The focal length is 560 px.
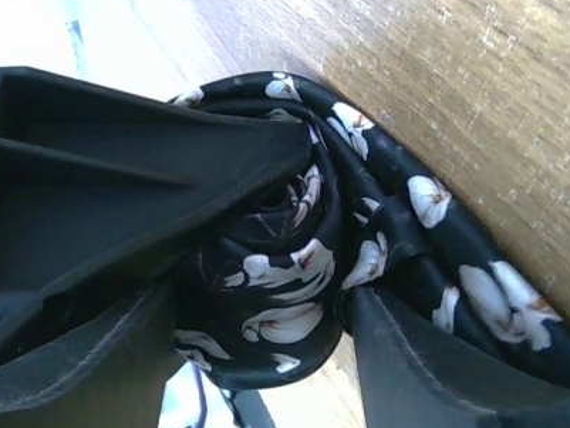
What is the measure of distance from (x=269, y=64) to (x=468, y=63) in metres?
0.084

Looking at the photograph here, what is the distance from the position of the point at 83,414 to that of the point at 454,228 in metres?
0.075

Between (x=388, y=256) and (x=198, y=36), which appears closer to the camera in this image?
(x=388, y=256)

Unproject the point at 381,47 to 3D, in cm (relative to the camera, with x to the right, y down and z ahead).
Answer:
(2.0, -3.5, 11.8)

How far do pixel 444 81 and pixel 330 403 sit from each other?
0.163 metres

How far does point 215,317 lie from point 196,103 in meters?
0.061

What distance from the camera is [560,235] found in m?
0.092

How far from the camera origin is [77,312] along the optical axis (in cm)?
11.4

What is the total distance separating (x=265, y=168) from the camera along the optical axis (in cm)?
13.6

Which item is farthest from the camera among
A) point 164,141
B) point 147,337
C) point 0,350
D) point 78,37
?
point 78,37

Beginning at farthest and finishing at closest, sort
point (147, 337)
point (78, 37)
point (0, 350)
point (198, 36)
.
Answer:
point (78, 37)
point (198, 36)
point (147, 337)
point (0, 350)

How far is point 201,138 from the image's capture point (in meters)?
0.143

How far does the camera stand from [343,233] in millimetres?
137

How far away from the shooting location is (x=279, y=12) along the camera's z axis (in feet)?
0.502

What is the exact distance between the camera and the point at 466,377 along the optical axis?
3.08 inches

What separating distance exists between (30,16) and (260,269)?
51.3cm

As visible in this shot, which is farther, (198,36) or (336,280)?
(198,36)

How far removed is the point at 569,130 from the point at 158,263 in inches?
3.38

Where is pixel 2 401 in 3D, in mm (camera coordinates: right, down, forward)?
(-35, 23, 68)

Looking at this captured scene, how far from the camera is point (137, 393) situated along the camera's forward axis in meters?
0.113

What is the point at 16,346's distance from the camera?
3.98 inches

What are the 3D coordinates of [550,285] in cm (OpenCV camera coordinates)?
(4.7, 1.3, 9.8)

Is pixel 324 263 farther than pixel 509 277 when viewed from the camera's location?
Yes
